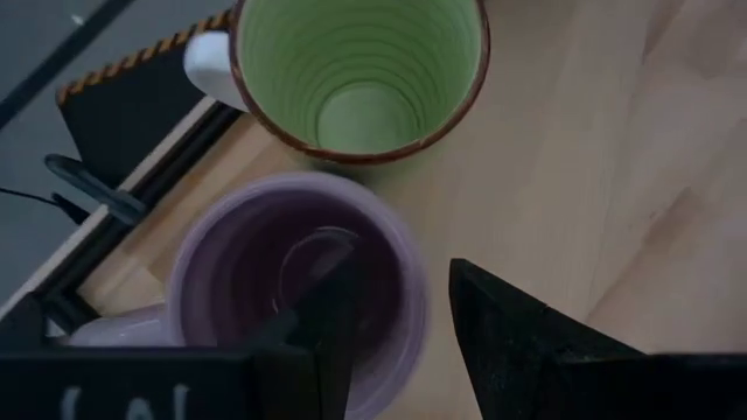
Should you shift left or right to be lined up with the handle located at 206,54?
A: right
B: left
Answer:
B
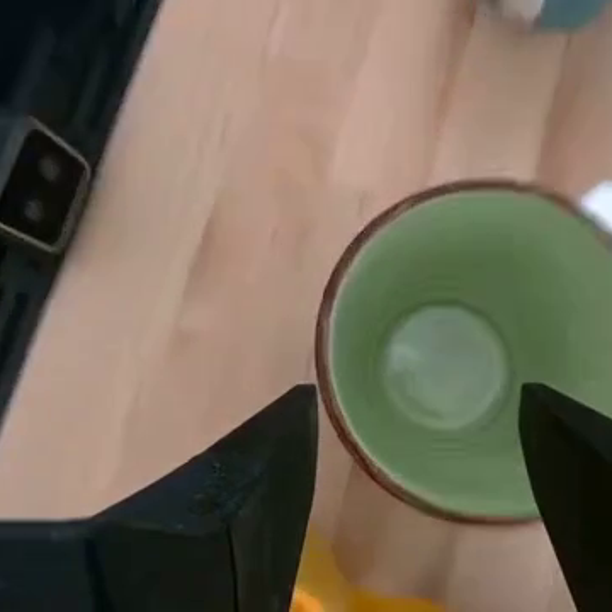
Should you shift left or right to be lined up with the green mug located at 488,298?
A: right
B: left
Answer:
A
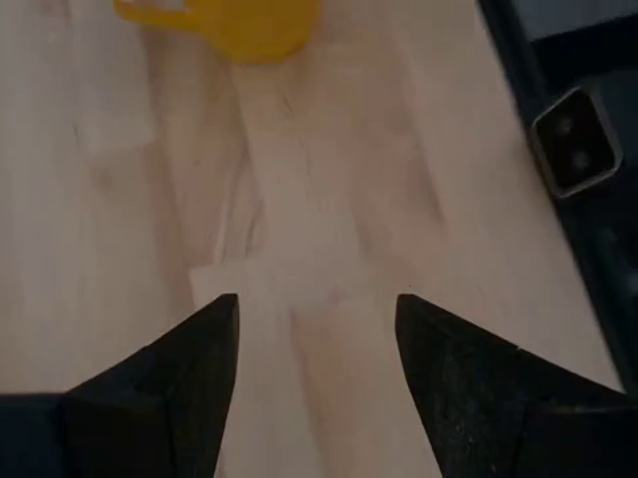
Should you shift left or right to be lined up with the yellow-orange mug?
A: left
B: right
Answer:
A
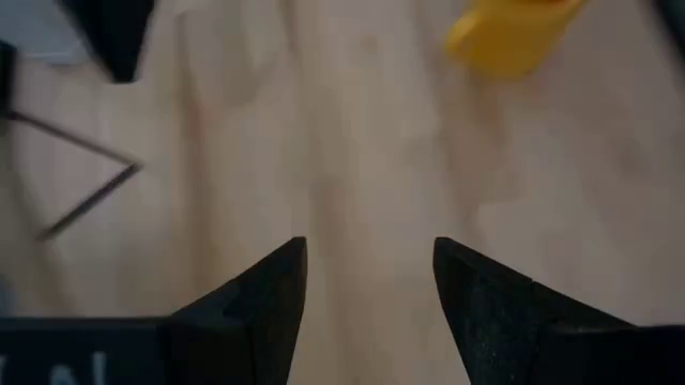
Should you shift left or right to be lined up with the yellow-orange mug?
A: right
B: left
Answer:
A
